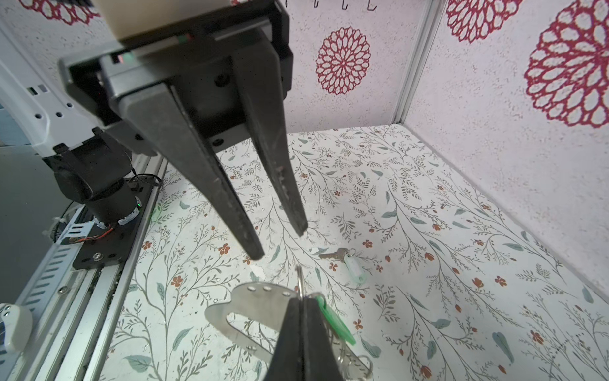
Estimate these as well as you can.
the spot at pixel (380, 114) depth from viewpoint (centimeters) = 78.2
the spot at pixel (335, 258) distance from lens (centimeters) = 37.4
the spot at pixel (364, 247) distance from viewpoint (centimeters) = 39.4
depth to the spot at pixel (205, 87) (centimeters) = 10.2
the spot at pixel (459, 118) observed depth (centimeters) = 58.8
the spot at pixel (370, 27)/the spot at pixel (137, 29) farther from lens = spot at pixel (370, 27)
